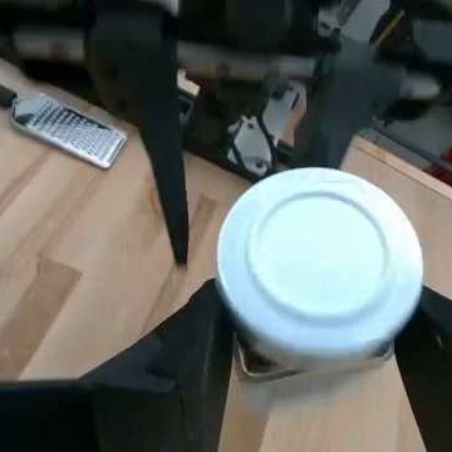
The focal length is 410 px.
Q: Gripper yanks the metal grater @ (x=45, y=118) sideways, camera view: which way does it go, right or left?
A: Right
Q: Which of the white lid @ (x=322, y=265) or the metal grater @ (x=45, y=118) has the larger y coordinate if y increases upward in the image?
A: The metal grater
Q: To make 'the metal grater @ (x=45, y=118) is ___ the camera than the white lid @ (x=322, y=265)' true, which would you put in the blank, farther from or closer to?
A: Farther from
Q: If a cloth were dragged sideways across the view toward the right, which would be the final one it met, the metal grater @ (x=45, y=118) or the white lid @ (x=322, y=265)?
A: The white lid
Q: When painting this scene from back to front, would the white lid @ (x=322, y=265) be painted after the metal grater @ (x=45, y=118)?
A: Yes
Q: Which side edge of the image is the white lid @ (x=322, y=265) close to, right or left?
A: Right
